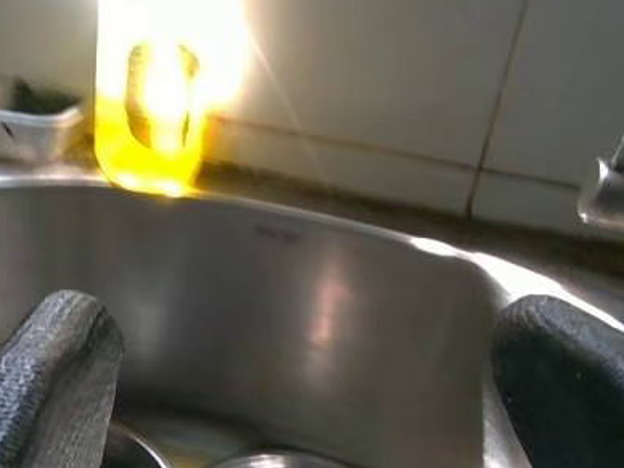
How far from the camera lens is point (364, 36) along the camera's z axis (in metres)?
0.440

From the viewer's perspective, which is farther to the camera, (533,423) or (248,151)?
(248,151)

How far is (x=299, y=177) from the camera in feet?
1.577

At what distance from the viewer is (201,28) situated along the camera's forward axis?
42.5 centimetres

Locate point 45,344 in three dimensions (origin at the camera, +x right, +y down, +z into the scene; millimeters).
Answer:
(-32, 13, 76)

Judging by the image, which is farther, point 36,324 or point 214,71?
point 214,71

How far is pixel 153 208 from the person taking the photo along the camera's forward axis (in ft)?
1.417

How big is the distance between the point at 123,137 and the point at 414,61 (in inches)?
7.76

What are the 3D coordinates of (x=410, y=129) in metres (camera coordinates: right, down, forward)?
(0.067, -0.071, 0.455)

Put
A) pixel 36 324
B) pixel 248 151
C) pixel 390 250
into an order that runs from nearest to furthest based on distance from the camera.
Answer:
pixel 36 324, pixel 390 250, pixel 248 151

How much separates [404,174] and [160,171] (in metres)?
0.169

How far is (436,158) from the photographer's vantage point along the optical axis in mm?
458

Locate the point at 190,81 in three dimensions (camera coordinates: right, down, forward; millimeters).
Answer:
(-77, -97, 413)

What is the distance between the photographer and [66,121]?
0.435 meters

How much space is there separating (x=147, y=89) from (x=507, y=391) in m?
0.352

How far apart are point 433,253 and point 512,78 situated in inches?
4.89

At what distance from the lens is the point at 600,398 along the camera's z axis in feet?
0.258

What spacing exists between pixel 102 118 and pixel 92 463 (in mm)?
378

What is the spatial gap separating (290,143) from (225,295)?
11.8 centimetres

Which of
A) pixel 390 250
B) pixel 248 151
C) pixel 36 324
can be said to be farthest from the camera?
pixel 248 151

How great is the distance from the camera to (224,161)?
0.487 metres

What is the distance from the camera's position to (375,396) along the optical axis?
0.446 metres

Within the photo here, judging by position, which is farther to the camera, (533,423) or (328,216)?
(328,216)
